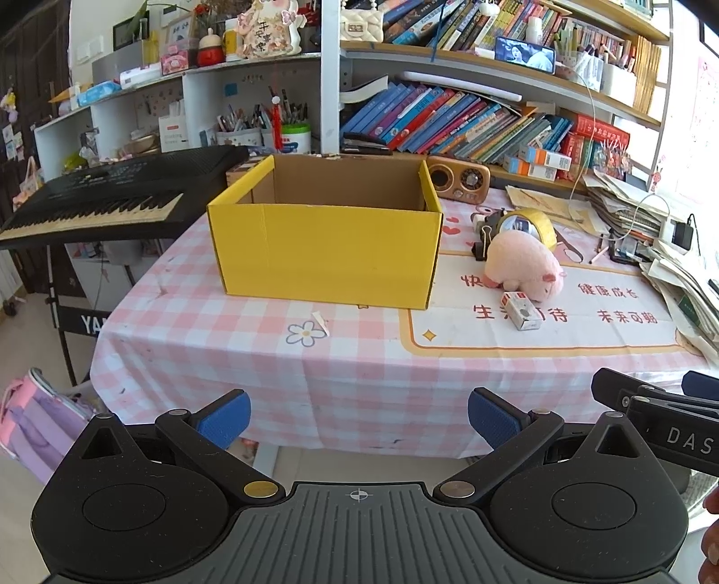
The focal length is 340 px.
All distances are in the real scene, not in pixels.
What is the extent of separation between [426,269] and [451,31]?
0.707 meters

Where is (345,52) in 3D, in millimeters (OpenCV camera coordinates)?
(-39, -645, 659)

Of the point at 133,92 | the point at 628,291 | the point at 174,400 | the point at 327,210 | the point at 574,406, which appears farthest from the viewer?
the point at 133,92

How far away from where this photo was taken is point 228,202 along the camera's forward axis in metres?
0.342

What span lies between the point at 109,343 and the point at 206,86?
2.764ft

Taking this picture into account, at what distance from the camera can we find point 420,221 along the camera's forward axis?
11.99 inches

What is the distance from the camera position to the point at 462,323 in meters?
0.361

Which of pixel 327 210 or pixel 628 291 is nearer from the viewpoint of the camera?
pixel 327 210

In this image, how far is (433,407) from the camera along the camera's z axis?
34.5cm

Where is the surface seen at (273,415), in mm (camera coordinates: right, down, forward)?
(-104, 126, 381)

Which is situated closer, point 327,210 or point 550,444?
point 550,444

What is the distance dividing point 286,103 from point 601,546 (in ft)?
3.537

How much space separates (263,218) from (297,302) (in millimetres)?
106

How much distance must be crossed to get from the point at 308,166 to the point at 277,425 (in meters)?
0.375

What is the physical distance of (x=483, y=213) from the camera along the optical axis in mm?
618

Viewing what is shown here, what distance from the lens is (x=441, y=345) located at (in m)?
0.334

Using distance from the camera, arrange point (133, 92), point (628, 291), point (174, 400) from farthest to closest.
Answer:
point (133, 92) → point (628, 291) → point (174, 400)

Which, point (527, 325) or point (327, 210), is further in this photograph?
point (527, 325)

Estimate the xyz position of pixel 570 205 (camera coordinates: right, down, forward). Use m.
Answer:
(0.524, -0.263, 0.691)

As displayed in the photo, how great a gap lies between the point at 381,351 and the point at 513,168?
699mm

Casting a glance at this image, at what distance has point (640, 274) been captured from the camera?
0.485 metres

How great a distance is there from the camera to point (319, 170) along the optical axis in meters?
0.482

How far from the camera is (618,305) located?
40.2 centimetres
